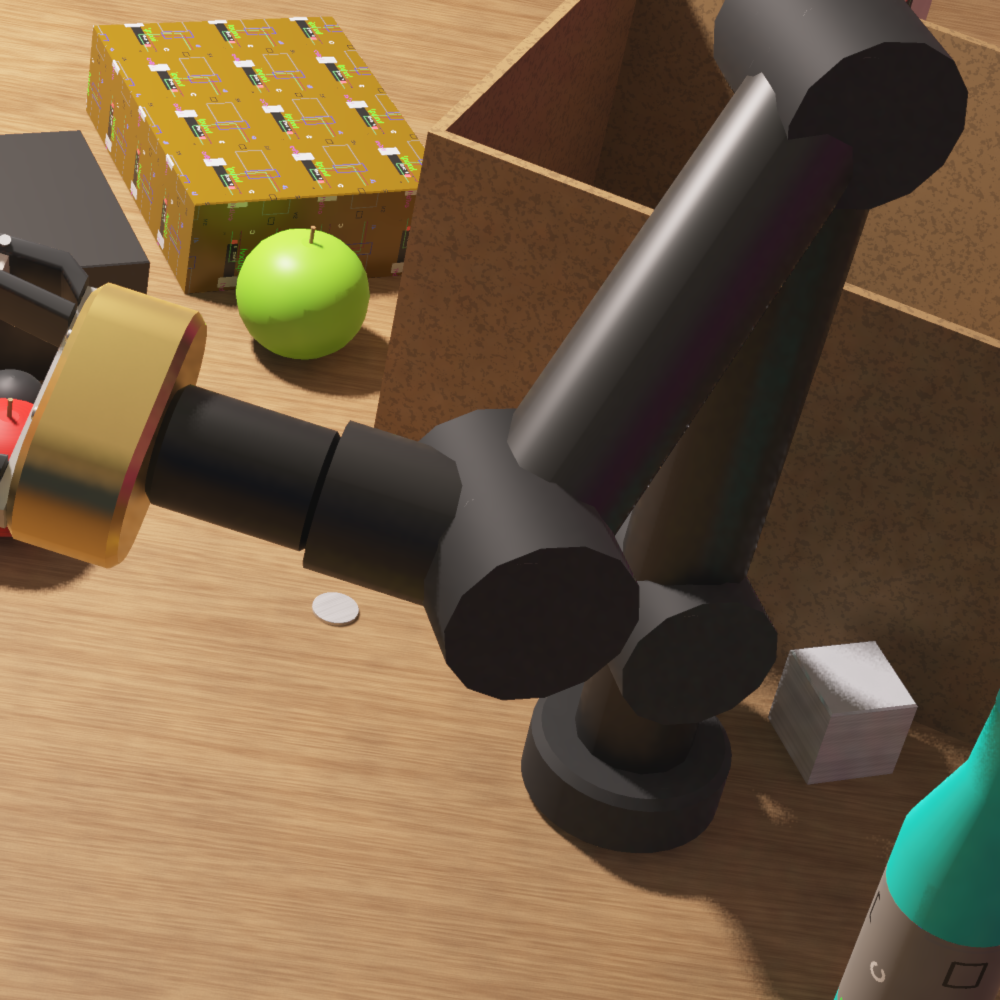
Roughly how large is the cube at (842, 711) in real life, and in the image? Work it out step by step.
Physical size ≈ 6.5 cm
Endpoints: (834, 645), (851, 778)
Apparent size = √((851 - 834)² + (778 - 645)²) = 134 px
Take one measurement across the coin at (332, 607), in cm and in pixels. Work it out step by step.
Physical size ≈ 2.3 cm
Endpoints: (313, 603), (357, 614)
Apparent size = √((357 - 313)² + (614 - 603)²) = 45 px
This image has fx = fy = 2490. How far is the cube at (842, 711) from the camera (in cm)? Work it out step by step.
Distance from the camera = focal length × physical size / apparent size = 2490 × 6.5 / 134 = 120.8 cm
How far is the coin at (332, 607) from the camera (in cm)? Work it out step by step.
Distance from the camera = focal length × physical size / apparent size = 2490 × 2.3 / 45 = 127.3 cm
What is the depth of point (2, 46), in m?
1.619
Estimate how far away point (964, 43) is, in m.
1.371
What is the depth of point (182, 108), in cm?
147.6
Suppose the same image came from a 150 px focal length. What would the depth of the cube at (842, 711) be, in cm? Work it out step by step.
Distance from the camera = focal length × physical size / apparent size = 150 × 6.5 / 134 = 7.3 cm
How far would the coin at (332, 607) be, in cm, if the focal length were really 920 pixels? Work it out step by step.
Distance from the camera = focal length × physical size / apparent size = 920 × 2.3 / 45 = 47.0 cm
